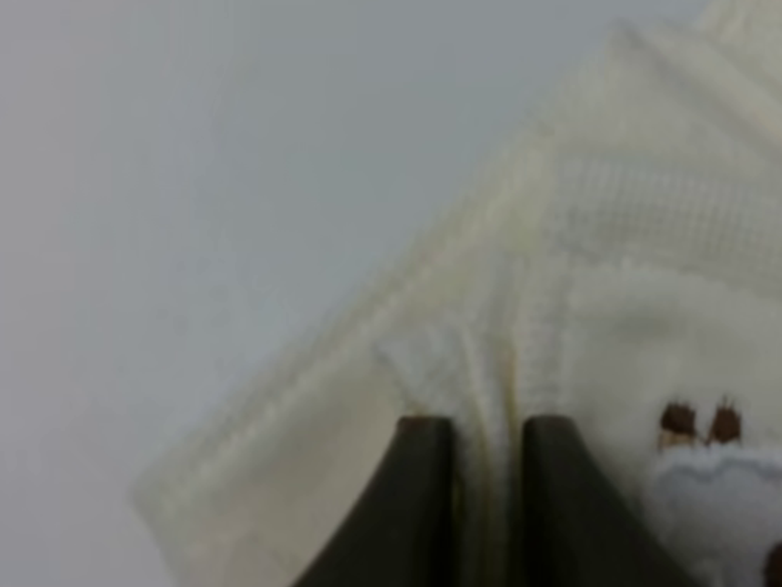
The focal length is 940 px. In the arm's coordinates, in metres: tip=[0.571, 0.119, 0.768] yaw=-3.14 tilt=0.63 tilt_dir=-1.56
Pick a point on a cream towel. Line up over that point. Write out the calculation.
Cream towel: at (703, 244)
Where the gripper would land: (478, 463)
Gap right in the picture ≈ 0.034 m
Gap up in the picture ≈ 0.031 m
Picture right, in the arm's axes = (cos(yaw), sin(yaw)) = (cos(-3.14), sin(-3.14)) = (-1.000, -0.002)
Picture up, in the arm's axes = (-sin(yaw), cos(yaw)) = (0.002, -1.000)
Move = gap right × picture right + gap up × picture up = 0.034 × (-1.000, -0.002) + 0.031 × (0.002, -1.000) = (-0.034, -0.031) m
Target = tip + move = (0.571, 0.119) + (-0.034, -0.031) = (0.537, 0.088) m
Distance to move = √((-0.034)² + (-0.031)²) = 0.046 m
Lined up before the move (within 0.02 m)? 0.046 ≥ 0.02, so no
